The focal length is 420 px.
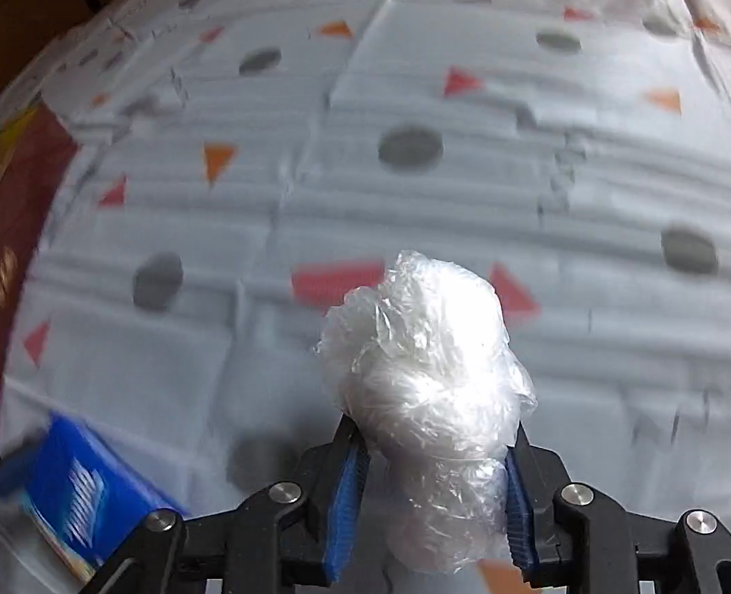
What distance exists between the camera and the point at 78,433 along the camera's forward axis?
0.439ft

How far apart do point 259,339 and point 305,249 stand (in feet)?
0.139

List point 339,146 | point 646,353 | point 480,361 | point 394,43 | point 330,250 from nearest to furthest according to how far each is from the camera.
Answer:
1. point 480,361
2. point 646,353
3. point 330,250
4. point 339,146
5. point 394,43

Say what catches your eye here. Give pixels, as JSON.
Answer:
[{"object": "crumpled clear plastic wad", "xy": [427, 372]}]

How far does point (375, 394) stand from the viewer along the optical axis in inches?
3.71

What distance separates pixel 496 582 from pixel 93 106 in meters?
0.425

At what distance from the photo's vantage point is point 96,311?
184mm

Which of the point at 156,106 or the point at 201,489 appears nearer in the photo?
the point at 201,489

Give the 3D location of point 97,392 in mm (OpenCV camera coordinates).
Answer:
(-126, 42, 165)

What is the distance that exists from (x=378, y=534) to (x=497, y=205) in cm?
13.8

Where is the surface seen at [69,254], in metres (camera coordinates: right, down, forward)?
(-0.180, -0.026, 0.207)

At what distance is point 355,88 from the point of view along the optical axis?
0.727 ft

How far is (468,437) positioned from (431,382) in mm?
15

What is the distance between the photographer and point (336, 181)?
0.628ft

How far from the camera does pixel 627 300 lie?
0.143 m

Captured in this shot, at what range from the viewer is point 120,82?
29.7cm

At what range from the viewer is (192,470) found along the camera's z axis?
5.65 inches

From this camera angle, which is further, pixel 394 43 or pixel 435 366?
pixel 394 43
